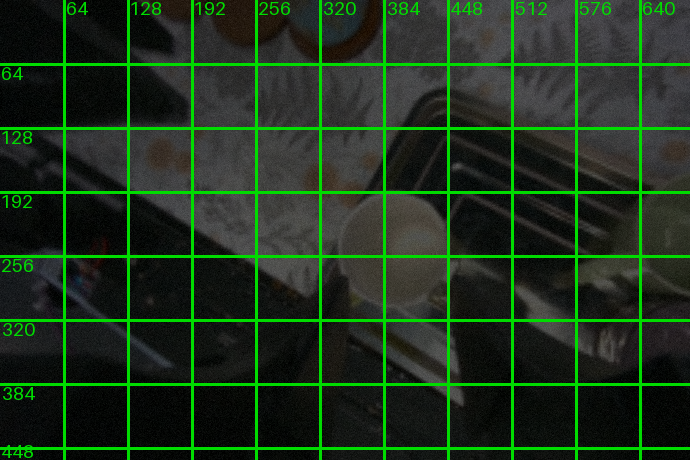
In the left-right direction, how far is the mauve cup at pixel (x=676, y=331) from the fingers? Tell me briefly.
Maybe 190 mm to the right.

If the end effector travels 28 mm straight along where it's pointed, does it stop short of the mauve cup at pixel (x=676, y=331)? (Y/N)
Y

